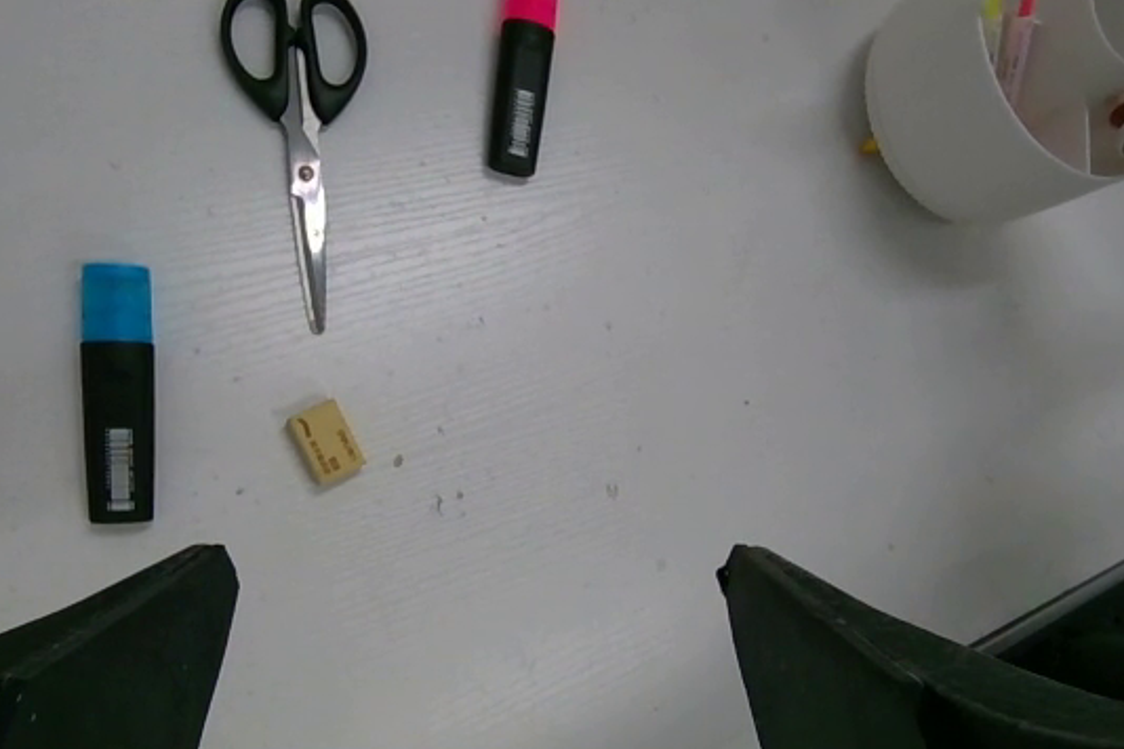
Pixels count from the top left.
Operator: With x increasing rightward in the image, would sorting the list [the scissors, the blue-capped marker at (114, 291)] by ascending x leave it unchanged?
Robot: no
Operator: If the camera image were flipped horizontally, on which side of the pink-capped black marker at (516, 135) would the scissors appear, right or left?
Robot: right
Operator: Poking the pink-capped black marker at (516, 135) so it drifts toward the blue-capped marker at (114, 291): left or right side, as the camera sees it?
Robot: right
